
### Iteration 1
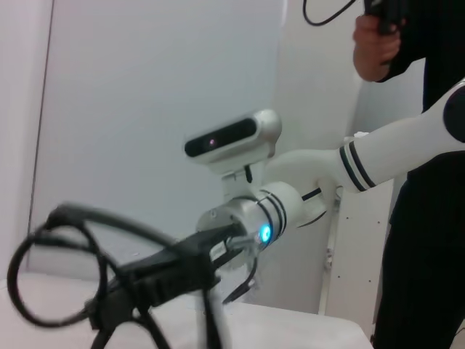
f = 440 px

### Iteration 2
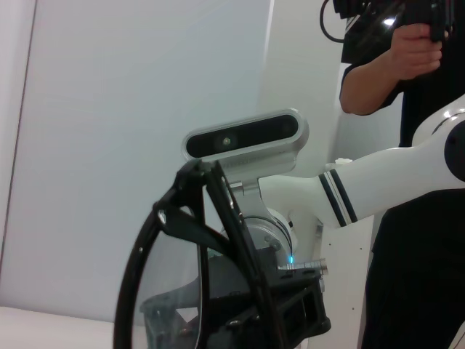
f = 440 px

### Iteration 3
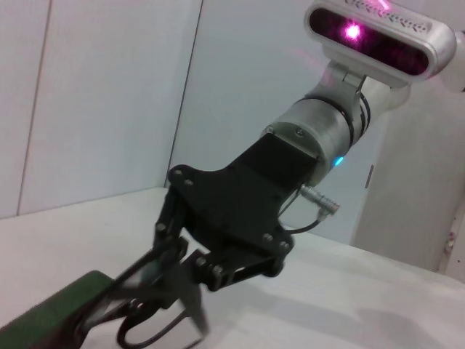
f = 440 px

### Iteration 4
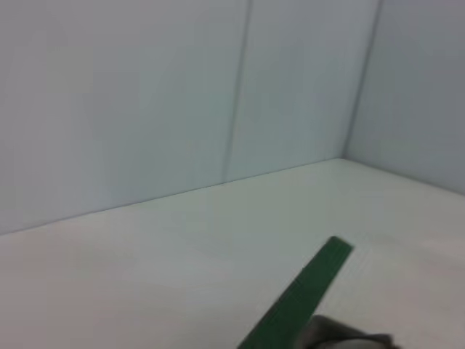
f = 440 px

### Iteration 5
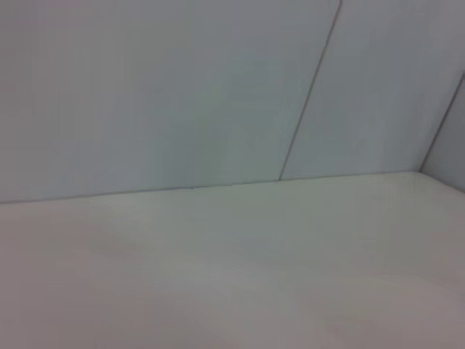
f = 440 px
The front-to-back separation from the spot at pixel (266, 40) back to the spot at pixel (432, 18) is 6.9 inches.
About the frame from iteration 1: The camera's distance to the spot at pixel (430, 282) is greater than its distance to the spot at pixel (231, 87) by 7.9 inches.
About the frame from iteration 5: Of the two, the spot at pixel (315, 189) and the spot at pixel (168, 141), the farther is the spot at pixel (315, 189).
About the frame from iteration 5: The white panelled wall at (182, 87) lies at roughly 15.9 inches from the camera.
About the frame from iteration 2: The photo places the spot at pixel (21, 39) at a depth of 29.4 inches.
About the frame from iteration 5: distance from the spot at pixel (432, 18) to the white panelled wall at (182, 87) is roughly 16.1 inches
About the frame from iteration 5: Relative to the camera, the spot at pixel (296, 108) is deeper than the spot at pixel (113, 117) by 5.7 inches.
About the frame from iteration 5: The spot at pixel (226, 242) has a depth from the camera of 15.5 inches.
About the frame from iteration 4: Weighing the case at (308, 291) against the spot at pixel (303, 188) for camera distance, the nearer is the case at (308, 291).
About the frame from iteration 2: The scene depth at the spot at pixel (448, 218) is 34.6 inches.
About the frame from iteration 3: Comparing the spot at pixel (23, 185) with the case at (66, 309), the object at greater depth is the spot at pixel (23, 185).
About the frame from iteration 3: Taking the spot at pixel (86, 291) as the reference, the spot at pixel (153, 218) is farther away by 17.1 inches.
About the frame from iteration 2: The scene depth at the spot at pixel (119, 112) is 29.8 inches.
